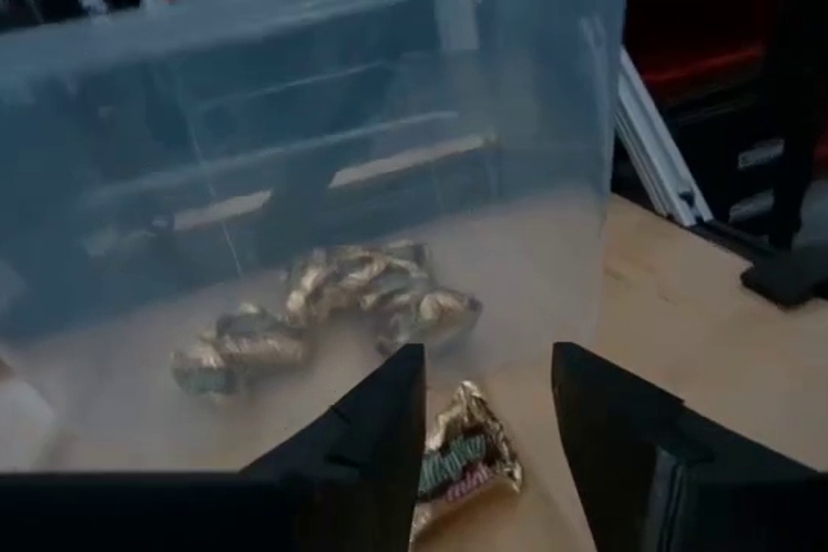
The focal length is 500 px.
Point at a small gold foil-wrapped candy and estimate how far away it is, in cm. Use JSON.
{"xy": [436, 321], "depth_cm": 21.4}
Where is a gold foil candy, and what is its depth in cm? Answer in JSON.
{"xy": [207, 376], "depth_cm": 20.8}
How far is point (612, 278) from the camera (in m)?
0.254
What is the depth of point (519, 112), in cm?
15.7
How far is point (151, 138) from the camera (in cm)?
13.1
